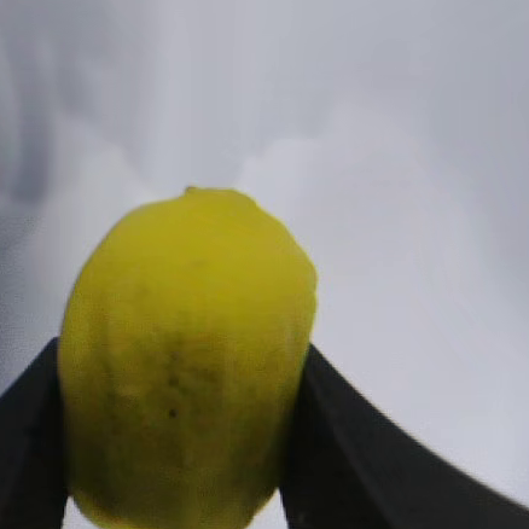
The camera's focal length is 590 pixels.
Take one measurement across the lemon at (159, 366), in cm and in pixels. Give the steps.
Actual size ≈ 4.1 cm
Opposite edges: (59, 344), (295, 396)
Apparent size = √((295 − 59)² + (396 − 344)²) = 242 px
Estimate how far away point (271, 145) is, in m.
0.188
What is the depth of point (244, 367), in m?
0.090
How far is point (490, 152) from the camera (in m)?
0.179
